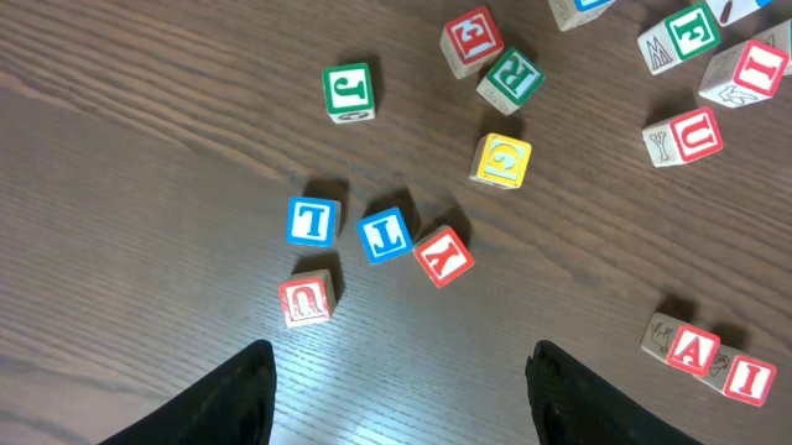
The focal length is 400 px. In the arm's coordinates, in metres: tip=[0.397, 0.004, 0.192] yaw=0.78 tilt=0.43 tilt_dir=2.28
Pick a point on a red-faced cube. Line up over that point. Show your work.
Red-faced cube: at (306, 291)
Where the gripper would land: (388, 260)
Offset right in the picture ≈ -0.054 m
Offset up in the picture ≈ -0.018 m
Picture right, in the arm's axes = (cos(yaw), sin(yaw)) = (cos(0.78), sin(0.78)) = (0.711, 0.703)
Picture up, in the arm's axes = (-sin(yaw), cos(yaw)) = (-0.703, 0.711)
Move = offset right × picture right + offset up × picture up = -0.054 × (0.711, 0.703) + (-0.018) × (-0.703, 0.711) = (-0.026, -0.051) m
New position = tip + move = (0.397, 0.004) + (-0.026, -0.051) = (0.371, -0.047) m
Length of the move = √((-0.026)² + (-0.051)²) = 0.057 m
Lined up before the move (within 0.02 m)? 0.057 ≥ 0.02, so no
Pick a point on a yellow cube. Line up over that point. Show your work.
Yellow cube: at (499, 167)
Where the gripper would land: (388, 260)
Offset right in the picture ≈ 0.071 m
Offset up in the picture ≈ 0.065 m
Picture right, in the arm's axes = (cos(yaw), sin(yaw)) = (cos(0.78), sin(0.78)) = (0.711, 0.703)
Picture up, in the arm's axes = (-sin(yaw), cos(yaw)) = (-0.703, 0.711)
Move = offset right × picture right + offset up × picture up = 0.071 × (0.711, 0.703) + 0.065 × (-0.703, 0.711) = (0.005, 0.096) m
New position = tip + move = (0.397, 0.004) + (0.005, 0.096) = (0.402, 0.100) m
Length of the move = √(0.005² + 0.096²) = 0.096 m
Lined up before the move (within 0.02 m)? 0.096 ≥ 0.02, so no
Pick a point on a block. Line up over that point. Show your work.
Block: at (472, 42)
Where the gripper would land: (388, 260)
Offset right in the picture ≈ 0.052 m
Offset up in the picture ≈ 0.144 m
Picture right, in the arm's axes = (cos(yaw), sin(yaw)) = (cos(0.78), sin(0.78)) = (0.711, 0.703)
Picture up, in the arm's axes = (-sin(yaw), cos(yaw)) = (-0.703, 0.711)
Move = offset right × picture right + offset up × picture up = 0.052 × (0.711, 0.703) + 0.144 × (-0.703, 0.711) = (-0.064, 0.139) m
New position = tip + move = (0.397, 0.004) + (-0.064, 0.139) = (0.333, 0.143) m
Length of the move = √((-0.064)² + 0.139²) = 0.153 m
Lined up before the move (within 0.02 m)? 0.153 ≥ 0.02, so no
